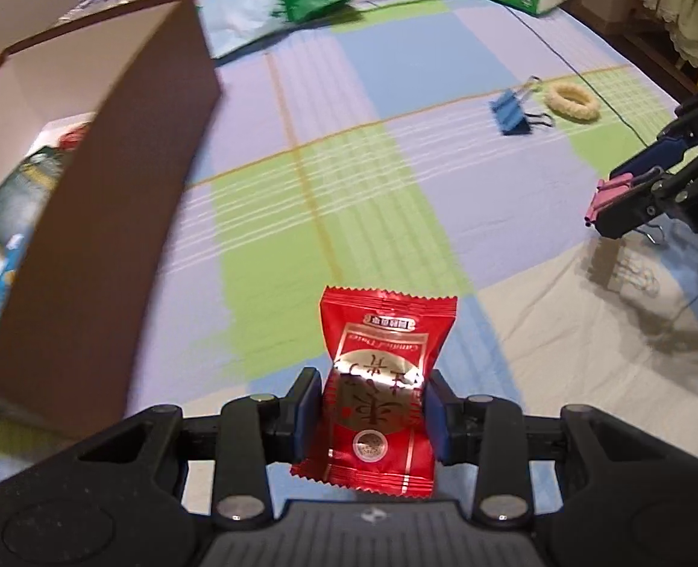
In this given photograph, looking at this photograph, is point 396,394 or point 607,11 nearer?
point 396,394

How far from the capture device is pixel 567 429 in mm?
82

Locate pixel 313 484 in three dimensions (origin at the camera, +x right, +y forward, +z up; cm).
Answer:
(-2.0, 21.8, -10.5)

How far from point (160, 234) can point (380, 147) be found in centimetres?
18.0

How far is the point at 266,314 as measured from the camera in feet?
0.904

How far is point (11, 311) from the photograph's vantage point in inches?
6.27

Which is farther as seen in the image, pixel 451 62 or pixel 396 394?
pixel 451 62

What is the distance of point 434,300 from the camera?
0.163 m

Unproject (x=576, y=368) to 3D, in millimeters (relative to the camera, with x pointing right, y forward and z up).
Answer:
(133, 237, -51)

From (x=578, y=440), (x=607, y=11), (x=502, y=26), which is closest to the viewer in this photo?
(x=578, y=440)

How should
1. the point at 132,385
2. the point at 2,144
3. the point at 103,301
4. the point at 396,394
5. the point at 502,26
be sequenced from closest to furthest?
1. the point at 396,394
2. the point at 103,301
3. the point at 132,385
4. the point at 2,144
5. the point at 502,26

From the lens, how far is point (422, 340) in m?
0.153

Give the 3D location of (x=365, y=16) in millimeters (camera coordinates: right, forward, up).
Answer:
(16, 459, 312)

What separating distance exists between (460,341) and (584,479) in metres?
0.193

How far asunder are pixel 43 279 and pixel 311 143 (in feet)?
0.771

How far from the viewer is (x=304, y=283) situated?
0.285 meters

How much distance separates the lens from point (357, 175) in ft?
1.075

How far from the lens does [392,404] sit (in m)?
0.146

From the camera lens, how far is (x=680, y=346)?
9.17 inches

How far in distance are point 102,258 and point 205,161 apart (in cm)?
15.0

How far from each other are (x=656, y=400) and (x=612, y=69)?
0.364 m

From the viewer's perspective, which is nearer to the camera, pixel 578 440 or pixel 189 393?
pixel 578 440

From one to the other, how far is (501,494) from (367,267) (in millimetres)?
230
